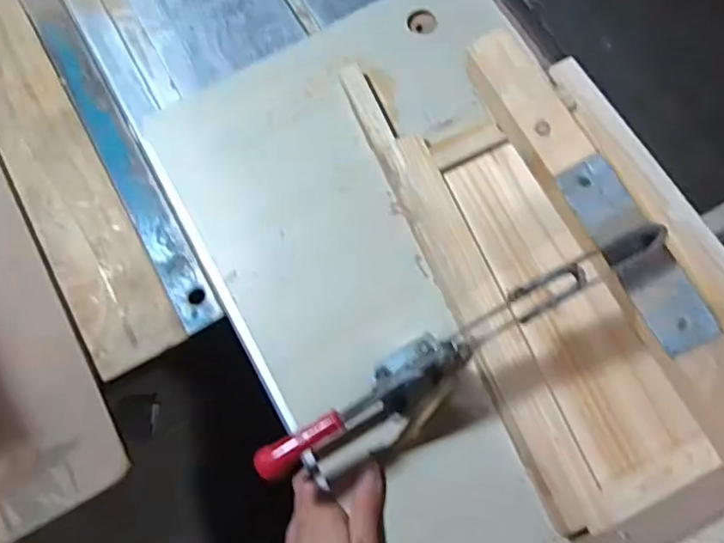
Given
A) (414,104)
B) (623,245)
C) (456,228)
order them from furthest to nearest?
(414,104) → (456,228) → (623,245)

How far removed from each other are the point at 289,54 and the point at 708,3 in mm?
463

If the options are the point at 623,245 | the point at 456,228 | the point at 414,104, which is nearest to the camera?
the point at 623,245

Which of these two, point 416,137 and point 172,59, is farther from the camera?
point 172,59

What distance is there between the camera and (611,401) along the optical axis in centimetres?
50.4

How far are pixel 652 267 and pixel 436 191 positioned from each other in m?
0.20

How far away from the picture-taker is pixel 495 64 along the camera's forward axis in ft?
1.61

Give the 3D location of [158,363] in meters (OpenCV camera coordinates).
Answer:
(-0.473, 0.212, 1.344)

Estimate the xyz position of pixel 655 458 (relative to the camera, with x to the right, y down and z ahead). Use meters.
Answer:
(0.244, 0.155, 0.485)

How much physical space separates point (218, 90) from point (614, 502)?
0.54 m

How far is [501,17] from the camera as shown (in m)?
0.62

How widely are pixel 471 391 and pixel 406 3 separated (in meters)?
0.42

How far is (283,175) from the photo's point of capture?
0.57 meters

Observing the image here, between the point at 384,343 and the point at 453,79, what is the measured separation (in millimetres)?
281

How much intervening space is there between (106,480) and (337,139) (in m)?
0.38

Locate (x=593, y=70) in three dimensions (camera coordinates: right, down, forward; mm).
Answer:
(242, -211, 612)

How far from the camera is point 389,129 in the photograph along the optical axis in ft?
1.84

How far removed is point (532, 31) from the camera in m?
0.62

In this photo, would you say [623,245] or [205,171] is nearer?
[623,245]

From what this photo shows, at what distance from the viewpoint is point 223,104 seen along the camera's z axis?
606mm

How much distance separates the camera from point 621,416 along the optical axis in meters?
0.50

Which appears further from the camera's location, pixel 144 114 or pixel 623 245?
pixel 144 114

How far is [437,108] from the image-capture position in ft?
1.95
